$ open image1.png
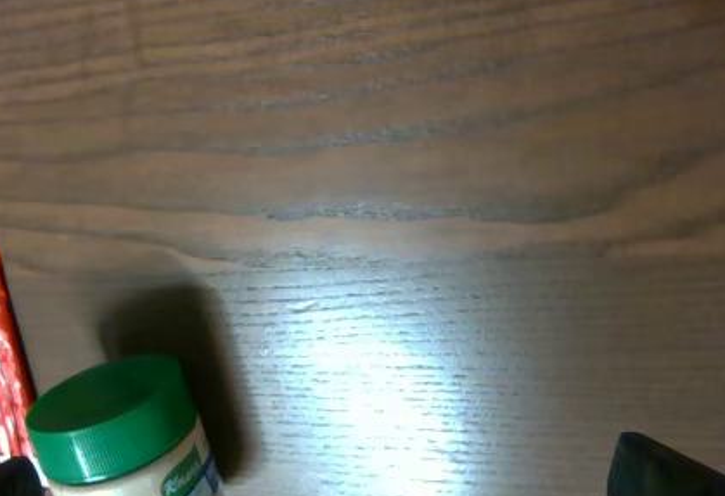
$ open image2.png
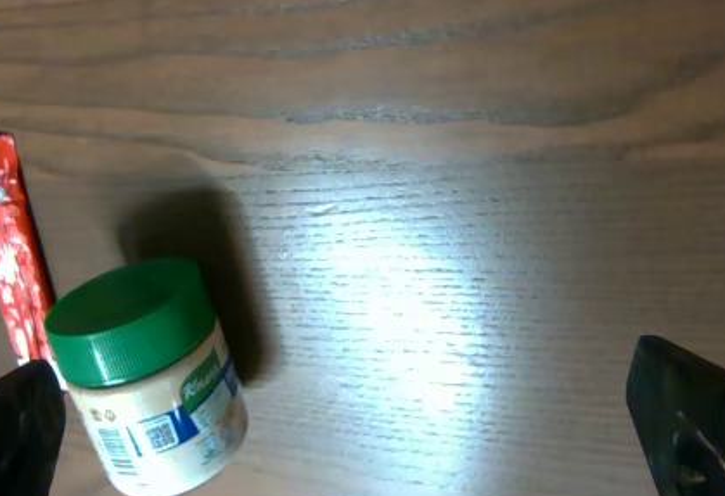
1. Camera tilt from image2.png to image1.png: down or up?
up
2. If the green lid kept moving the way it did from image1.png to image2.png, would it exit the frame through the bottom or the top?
the top
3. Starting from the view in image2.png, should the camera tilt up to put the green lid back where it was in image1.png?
yes
